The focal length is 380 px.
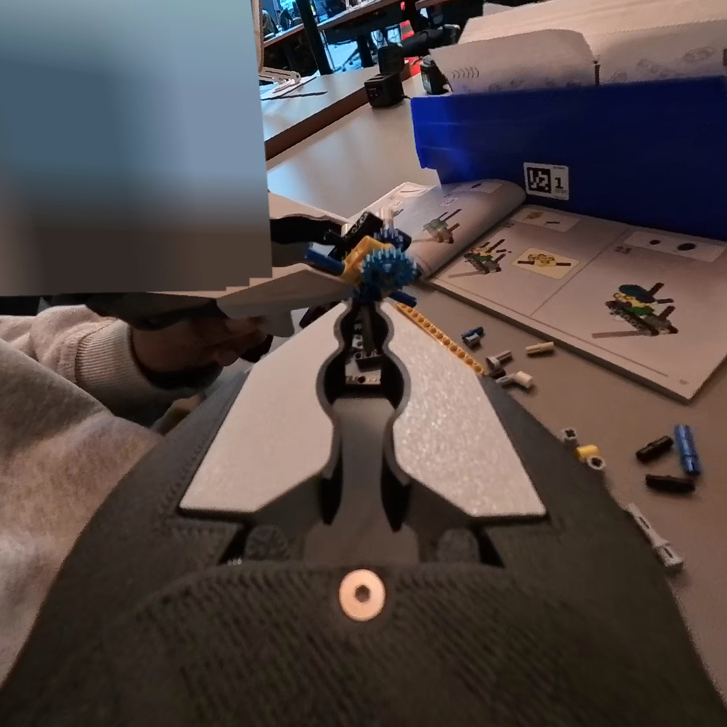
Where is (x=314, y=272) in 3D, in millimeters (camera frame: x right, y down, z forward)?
(-21, -40, 160)

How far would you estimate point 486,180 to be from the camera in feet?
1.16

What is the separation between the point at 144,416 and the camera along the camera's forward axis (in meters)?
0.29

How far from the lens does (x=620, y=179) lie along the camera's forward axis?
0.26 meters

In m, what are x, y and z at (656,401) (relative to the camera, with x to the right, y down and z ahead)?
(0.150, 0.018, 0.194)

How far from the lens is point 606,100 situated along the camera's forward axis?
226 mm

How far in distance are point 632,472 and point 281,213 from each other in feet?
0.68

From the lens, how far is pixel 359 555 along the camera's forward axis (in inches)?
7.74

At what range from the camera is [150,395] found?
0.27 m

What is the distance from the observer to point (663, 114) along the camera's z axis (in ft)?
0.69

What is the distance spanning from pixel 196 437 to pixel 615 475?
0.612 ft

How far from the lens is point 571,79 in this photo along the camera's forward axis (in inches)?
9.30

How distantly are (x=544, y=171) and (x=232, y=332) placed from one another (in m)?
0.28

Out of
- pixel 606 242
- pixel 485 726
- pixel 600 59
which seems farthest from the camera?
pixel 606 242

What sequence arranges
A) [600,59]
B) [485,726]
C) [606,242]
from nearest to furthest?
[485,726] → [600,59] → [606,242]

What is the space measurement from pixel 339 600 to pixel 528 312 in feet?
0.80

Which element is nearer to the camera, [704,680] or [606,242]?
[704,680]

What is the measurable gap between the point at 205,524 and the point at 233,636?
20 mm

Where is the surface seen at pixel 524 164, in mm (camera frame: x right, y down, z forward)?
(138, -174, 310)

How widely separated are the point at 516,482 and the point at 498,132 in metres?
0.33

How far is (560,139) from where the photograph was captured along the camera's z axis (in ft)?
0.88

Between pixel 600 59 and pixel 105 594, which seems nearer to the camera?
pixel 105 594
